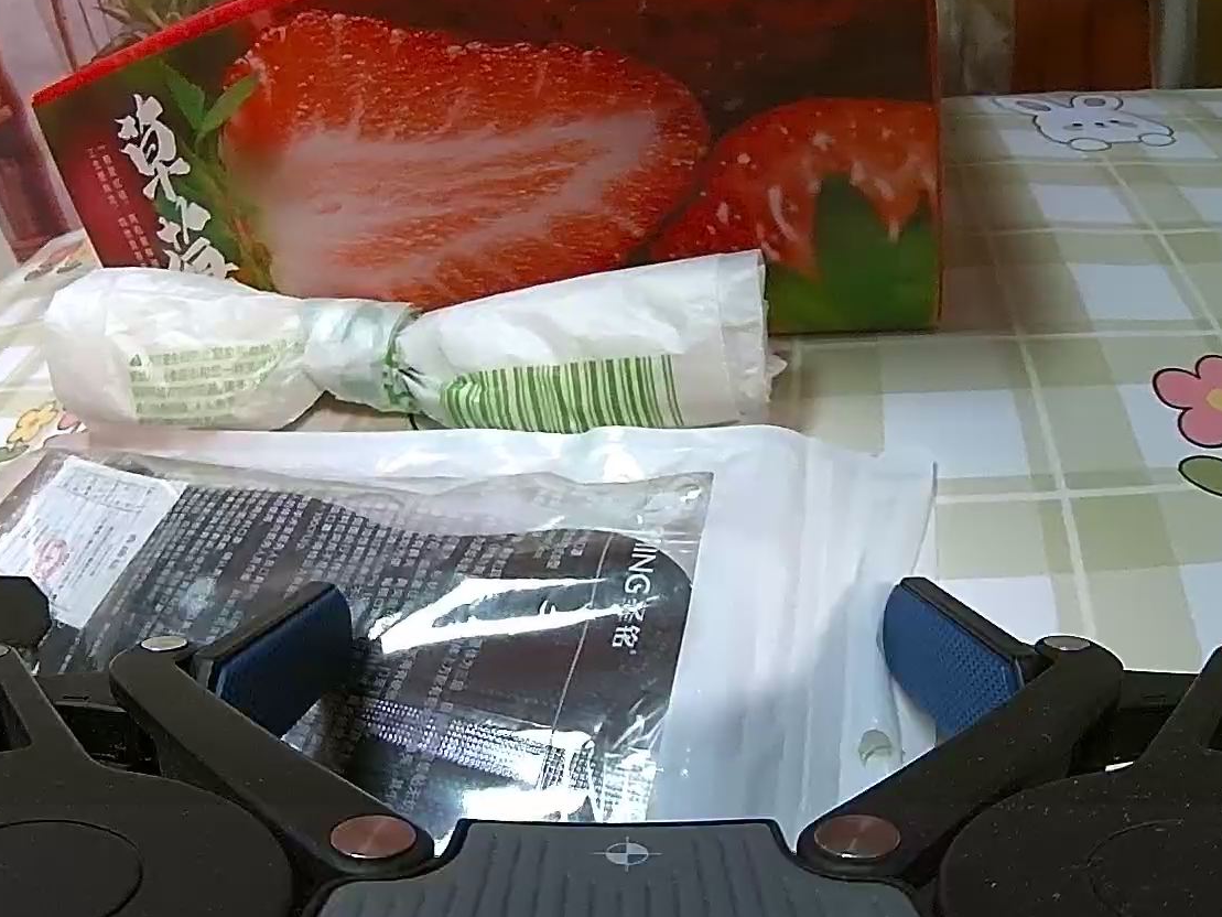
[request] what length is the barcode label @ (609, 390)
No need to be exact.
[reply] 6cm
[request] How far is the white soft packet @ (652, 345) away from the red strawberry-print box @ (677, 62)? No need to be exact.
[reply] 7cm
[request] Quick check: the barcode label @ (609, 390) wider than 0.7cm?
[reply] yes
[request] Estimate depth: the red strawberry-print box. No need to be exact.
[reply] 20cm
